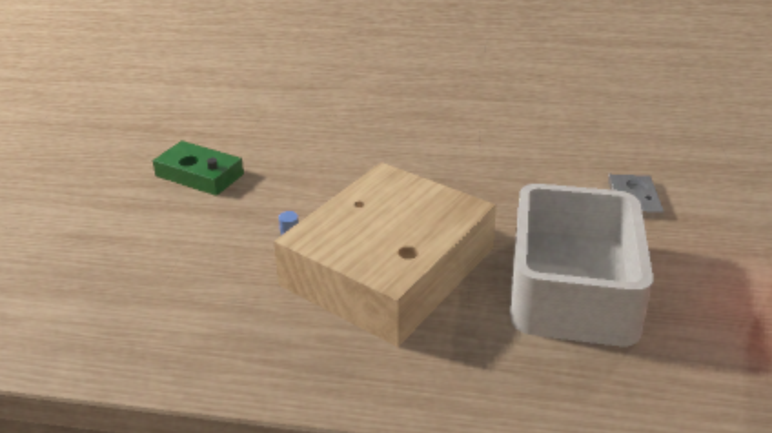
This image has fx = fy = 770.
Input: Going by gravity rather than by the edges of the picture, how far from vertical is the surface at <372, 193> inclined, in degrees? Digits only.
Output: 89
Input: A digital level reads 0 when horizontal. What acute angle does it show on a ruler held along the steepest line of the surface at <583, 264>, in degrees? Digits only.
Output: 0
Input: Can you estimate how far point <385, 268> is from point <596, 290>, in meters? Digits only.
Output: 0.153
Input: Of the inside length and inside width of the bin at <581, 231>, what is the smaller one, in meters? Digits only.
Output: 0.081
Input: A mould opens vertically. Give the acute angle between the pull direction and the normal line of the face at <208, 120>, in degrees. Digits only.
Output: 0
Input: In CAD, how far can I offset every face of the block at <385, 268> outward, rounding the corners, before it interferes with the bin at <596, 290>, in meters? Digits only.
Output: 0.018
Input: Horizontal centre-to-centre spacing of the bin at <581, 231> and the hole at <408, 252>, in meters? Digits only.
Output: 0.135
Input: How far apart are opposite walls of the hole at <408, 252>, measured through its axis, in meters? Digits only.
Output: 0.016
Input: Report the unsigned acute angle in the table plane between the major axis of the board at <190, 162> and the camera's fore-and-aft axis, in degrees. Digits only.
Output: 62
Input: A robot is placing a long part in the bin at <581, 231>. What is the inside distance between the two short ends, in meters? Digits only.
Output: 0.111
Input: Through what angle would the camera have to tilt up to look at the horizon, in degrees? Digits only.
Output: 36
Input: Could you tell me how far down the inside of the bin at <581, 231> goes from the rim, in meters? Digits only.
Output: 0.047
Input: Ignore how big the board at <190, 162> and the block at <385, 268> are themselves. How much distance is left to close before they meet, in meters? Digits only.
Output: 0.139
